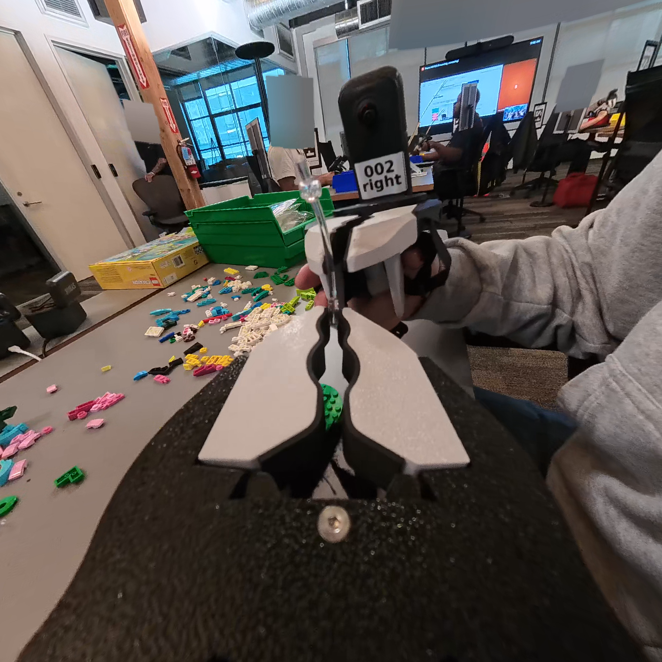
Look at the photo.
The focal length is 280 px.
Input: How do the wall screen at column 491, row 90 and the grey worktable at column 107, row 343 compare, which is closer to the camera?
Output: grey worktable
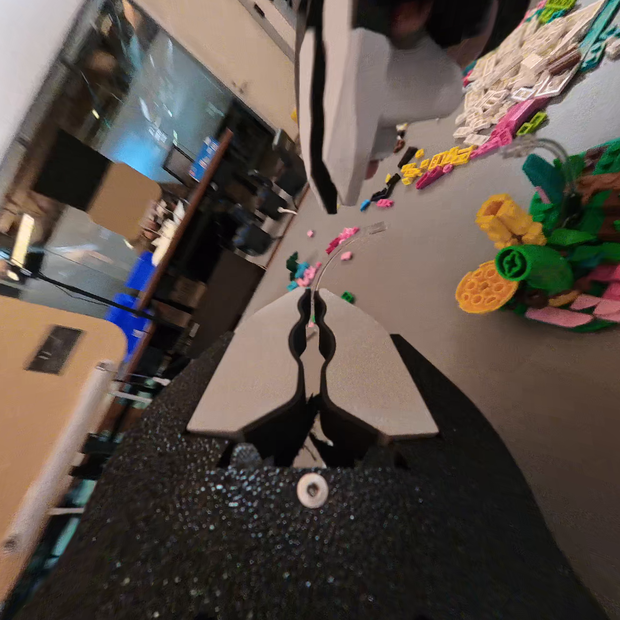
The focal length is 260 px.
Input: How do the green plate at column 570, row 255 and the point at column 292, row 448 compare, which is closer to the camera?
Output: green plate at column 570, row 255
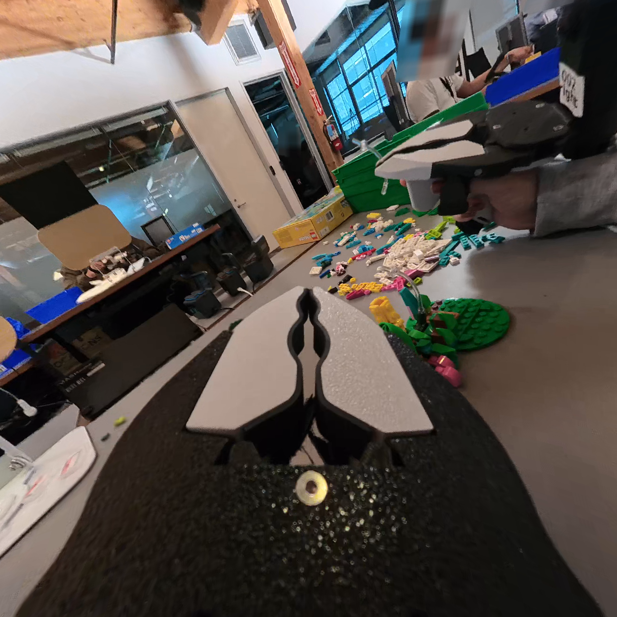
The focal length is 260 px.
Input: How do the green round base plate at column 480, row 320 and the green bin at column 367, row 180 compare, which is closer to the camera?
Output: green round base plate
